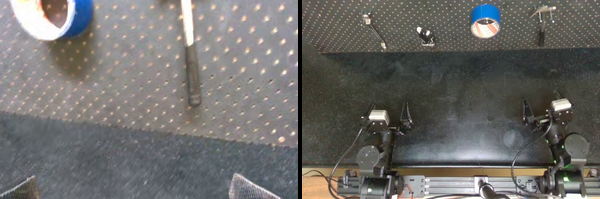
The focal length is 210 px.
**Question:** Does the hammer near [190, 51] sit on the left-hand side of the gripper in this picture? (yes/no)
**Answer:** no

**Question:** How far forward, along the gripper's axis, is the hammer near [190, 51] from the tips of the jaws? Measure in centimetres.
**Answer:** 22.2 cm forward.

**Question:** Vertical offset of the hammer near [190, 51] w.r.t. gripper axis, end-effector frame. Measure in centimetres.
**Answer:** Just 1.4 cm up.

